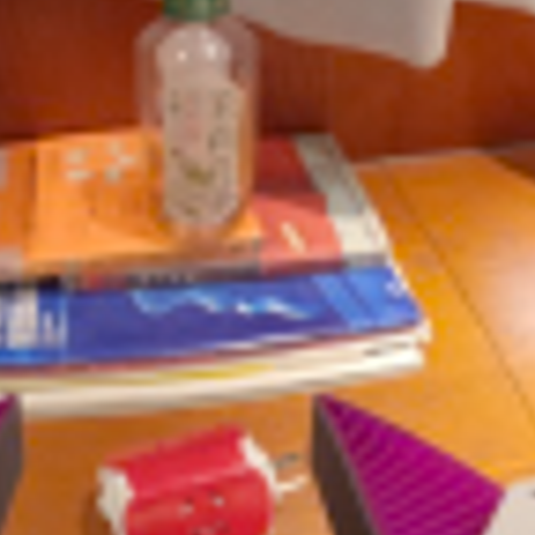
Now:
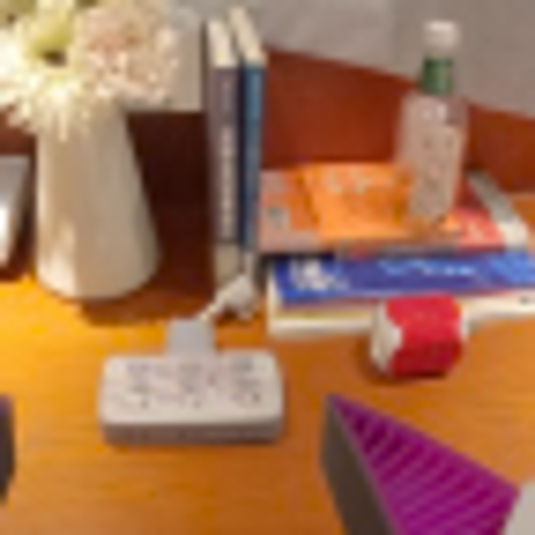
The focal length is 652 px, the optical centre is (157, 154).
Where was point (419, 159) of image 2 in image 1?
[169, 131]
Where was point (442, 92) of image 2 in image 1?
[205, 16]
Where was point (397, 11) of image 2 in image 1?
out of view
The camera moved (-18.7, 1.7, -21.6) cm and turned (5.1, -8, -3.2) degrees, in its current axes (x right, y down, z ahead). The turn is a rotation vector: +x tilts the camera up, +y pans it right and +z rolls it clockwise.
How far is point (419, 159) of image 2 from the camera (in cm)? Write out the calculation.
Match in image 1: (169, 131)
Lens distortion: too large to triangulate
Depth by eye ≈ 57.0 cm
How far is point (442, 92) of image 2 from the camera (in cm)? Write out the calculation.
Match in image 1: (205, 16)
Lens distortion: too large to triangulate
Depth by eye ≈ 55.1 cm
